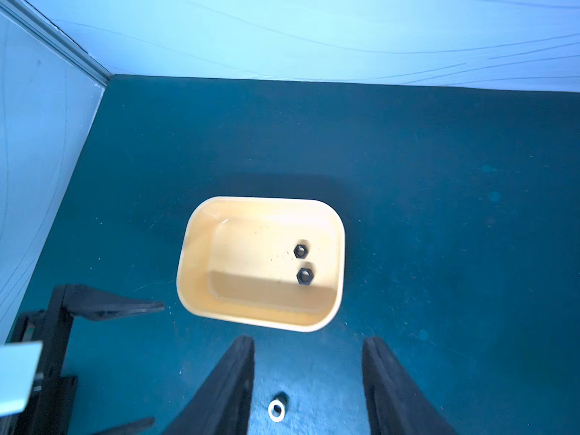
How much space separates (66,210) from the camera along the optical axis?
0.559 m

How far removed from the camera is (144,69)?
22.36 inches

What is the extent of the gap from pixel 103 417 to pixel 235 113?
21.82 inches

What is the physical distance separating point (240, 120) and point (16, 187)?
462 mm

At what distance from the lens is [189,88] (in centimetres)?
56.8

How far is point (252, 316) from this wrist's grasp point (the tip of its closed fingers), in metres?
0.278

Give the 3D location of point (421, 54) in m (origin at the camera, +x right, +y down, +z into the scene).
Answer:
(0.214, -0.246, 0.381)

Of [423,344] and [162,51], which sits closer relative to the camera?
[423,344]

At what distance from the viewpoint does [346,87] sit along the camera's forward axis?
47.0 cm

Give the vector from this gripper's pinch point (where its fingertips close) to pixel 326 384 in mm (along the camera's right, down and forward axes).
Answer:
(48, 175, 258)

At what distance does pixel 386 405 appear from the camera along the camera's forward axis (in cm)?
7.1

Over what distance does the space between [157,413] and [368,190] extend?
1.566 ft

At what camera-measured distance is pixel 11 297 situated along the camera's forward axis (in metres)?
0.523

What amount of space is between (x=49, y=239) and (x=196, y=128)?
0.384 m

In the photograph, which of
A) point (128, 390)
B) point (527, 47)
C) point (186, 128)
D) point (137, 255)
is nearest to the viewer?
point (527, 47)

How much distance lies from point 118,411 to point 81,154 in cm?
51.1

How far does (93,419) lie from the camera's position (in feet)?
1.391

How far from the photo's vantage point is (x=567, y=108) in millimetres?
363

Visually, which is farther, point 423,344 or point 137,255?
point 137,255

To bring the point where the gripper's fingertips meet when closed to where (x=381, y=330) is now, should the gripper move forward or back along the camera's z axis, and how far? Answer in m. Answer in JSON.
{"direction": "forward", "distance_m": 0.257}

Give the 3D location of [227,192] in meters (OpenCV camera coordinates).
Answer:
(-0.117, -0.046, 0.474)

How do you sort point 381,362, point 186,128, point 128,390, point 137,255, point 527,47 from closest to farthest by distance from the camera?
point 381,362
point 527,47
point 128,390
point 137,255
point 186,128

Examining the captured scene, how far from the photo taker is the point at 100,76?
0.598 meters

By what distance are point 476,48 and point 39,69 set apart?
80.3 cm

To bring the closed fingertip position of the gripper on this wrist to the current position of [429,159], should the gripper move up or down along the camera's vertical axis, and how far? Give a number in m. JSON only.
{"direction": "up", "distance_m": 0.140}

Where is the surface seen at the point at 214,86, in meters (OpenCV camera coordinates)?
(-0.167, -0.273, 0.551)

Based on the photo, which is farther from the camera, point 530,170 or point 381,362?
point 530,170
